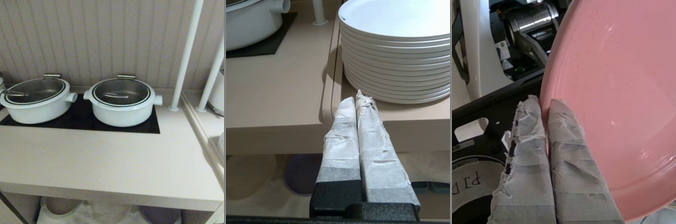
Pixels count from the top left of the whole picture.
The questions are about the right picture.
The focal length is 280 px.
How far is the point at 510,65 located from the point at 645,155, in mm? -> 763
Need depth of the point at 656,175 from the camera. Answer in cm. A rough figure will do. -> 22
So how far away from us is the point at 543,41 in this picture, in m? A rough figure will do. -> 0.89
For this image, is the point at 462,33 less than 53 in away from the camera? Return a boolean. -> true
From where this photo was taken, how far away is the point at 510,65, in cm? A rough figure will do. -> 91
